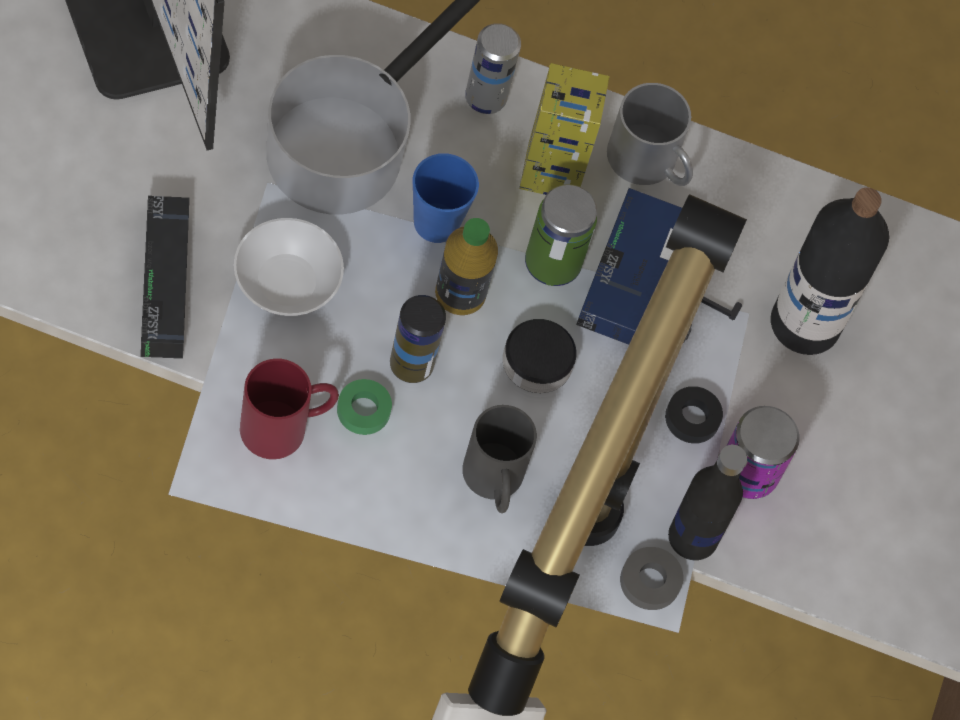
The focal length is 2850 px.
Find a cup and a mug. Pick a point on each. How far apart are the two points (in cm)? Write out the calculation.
Cup: at (442, 195), depth: about 344.9 cm
Mug: at (499, 453), depth: about 332.9 cm
Difference across the image: about 31.6 cm
Depth difference = 344.9 - 332.9 = 12.0 cm
Distance = sqrt(difference across the image^2 + depth difference^2) = sqrt(31.6^2 + 12.0^2) = 33.8 cm
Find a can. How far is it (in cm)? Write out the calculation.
Position in the image: (539, 356)
Edges: (527, 390), (550, 321)
Span in pixels = sqrt((550 - 527)^2 + (390 - 321)^2) = 73 px
True span: about 8.9 cm
Depth = focal length * true span / span in pixels = 2850 * 8.9 / 73 = 347.5 cm
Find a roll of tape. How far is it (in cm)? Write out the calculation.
Position in the image: (646, 593)
Edges: (637, 606), (665, 550)
Span in pixels = sqrt((665 - 637)^2 + (606 - 550)^2) = 63 px
True span: about 7.6 cm
Depth = focal length * true span / span in pixels = 2850 * 7.6 / 63 = 343.8 cm
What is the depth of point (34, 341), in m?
4.01
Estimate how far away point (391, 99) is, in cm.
345.5
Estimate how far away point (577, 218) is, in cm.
332.3
